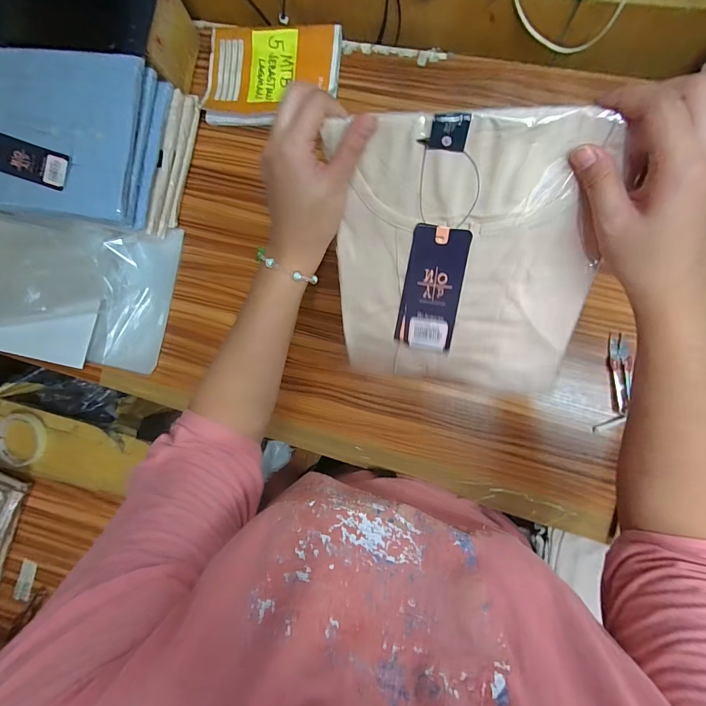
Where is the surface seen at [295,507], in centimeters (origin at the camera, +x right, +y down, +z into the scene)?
(-4.3, 11.6, 26.9)

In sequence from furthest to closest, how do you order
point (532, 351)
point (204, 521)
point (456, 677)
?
1. point (532, 351)
2. point (204, 521)
3. point (456, 677)

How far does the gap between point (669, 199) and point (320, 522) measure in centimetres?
29.3

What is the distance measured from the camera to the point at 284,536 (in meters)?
0.24

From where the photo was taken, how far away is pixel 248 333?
1.034 ft

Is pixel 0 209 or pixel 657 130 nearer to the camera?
pixel 657 130

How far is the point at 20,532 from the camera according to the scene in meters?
0.58

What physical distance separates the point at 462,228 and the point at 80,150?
505 mm

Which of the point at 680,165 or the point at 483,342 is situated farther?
the point at 483,342

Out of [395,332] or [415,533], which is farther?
[395,332]

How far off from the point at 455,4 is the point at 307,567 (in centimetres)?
66.9

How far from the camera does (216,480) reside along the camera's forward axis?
0.974 feet

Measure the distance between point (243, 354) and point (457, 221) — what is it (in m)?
0.21

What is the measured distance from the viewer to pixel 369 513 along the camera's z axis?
28.0 cm

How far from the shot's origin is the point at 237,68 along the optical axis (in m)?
0.56

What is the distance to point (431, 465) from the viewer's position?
0.50 m

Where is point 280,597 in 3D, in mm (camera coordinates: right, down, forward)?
(-41, 138, 203)

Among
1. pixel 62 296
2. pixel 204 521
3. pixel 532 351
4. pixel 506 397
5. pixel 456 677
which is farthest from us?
pixel 62 296

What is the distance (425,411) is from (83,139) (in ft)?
1.90

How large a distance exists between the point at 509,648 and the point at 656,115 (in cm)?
30.3

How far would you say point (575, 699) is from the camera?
179 millimetres

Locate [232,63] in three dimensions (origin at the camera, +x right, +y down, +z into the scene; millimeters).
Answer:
(-186, -448, 557)

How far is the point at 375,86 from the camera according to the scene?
53.4 centimetres
